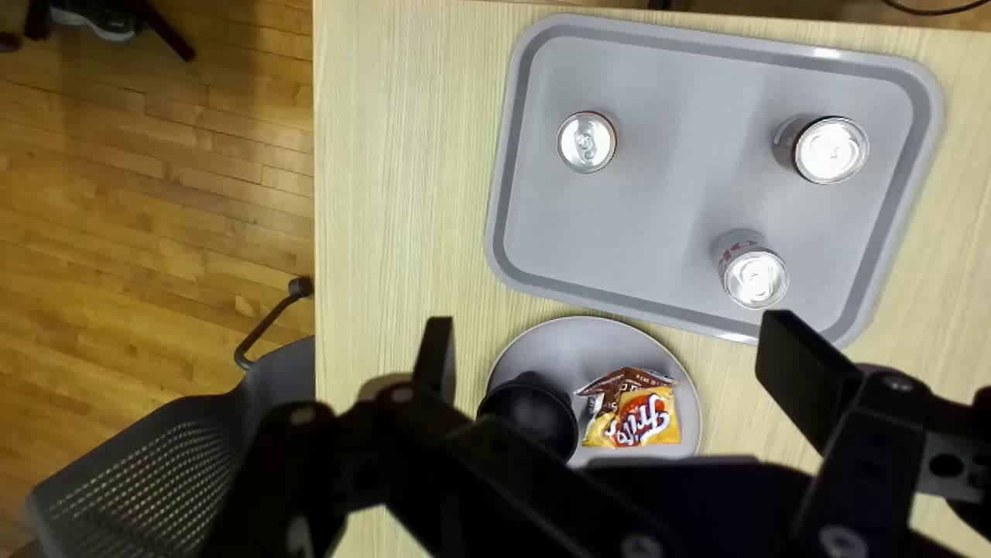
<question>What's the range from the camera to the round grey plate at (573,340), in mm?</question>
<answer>682 millimeters</answer>
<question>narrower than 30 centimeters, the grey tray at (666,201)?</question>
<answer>no</answer>
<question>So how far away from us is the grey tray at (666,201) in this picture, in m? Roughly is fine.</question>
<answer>0.61 meters</answer>
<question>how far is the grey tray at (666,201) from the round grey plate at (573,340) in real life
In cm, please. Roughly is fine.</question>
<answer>20 centimeters</answer>
